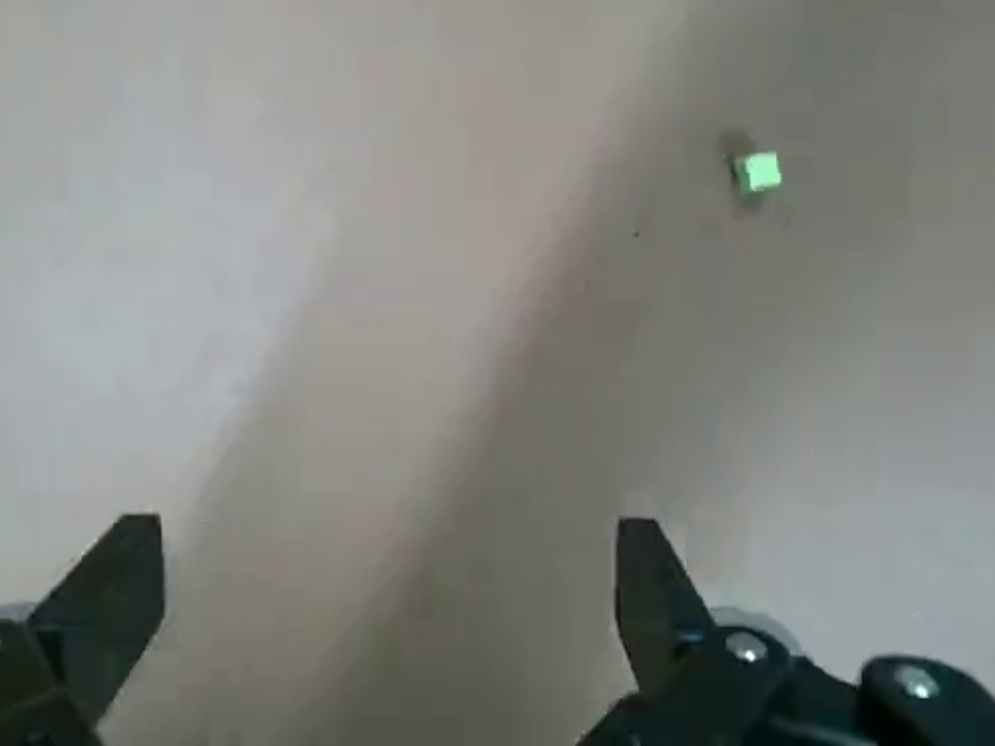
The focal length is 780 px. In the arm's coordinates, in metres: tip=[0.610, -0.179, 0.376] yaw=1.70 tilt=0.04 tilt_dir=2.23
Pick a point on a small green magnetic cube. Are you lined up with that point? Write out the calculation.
Small green magnetic cube: at (757, 170)
Where the gripper would land: (415, 294)
Offset right in the image ≈ 0.227 m
Offset up in the image ≈ 0.083 m
Image right, in the arm's axes = (cos(yaw), sin(yaw)) = (cos(1.70), sin(1.70)) = (-0.129, 0.992)
Image up, in the arm's axes = (-sin(yaw), cos(yaw)) = (-0.992, -0.129)
Move = offset right · image right + offset up · image up = 0.227 · (-0.129, 0.992) + 0.083 · (-0.992, -0.129) = (-0.112, 0.214) m
New position = tip + move = (0.610, -0.179) + (-0.112, 0.214) = (0.498, 0.035) m
Length of the move = √((-0.112)² + 0.214²) = 0.242 m
Lined up (within 0.02 m)? 0.242 ≥ 0.02, so no
